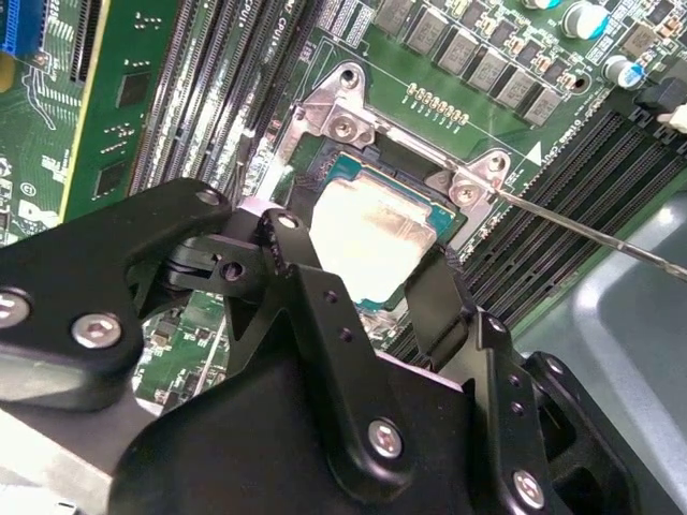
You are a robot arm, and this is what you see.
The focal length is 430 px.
Which has the larger distance to the camera, pixel (166, 265) or pixel (646, 427)?
(A) pixel (166, 265)
(B) pixel (646, 427)
B
For this photo, is pixel (212, 323) or pixel (185, 288) closer to the camera?
(A) pixel (212, 323)
(B) pixel (185, 288)
B
Roughly how far is pixel (379, 117) from pixel (629, 335) in the actual scene?
(A) 6.1 cm
(B) 11.5 cm
B
